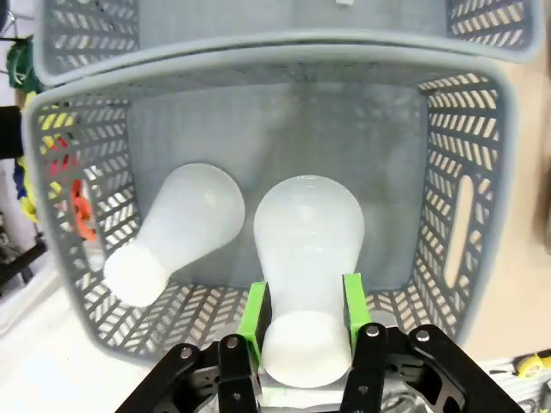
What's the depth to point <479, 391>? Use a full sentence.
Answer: Seen from the camera, point <479, 391> lies at a depth of 6.7 centimetres.
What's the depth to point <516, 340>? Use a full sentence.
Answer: Seen from the camera, point <516, 340> lies at a depth of 31.5 centimetres.
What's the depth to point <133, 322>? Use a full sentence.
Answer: Seen from the camera, point <133, 322> lies at a depth of 27.3 centimetres.
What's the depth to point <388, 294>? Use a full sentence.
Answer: Seen from the camera, point <388, 294> lies at a depth of 30.0 centimetres.
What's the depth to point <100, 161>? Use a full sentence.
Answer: Seen from the camera, point <100, 161> lies at a depth of 24.9 centimetres.
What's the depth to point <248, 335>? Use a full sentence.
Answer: Seen from the camera, point <248, 335> lies at a depth of 10.9 centimetres.
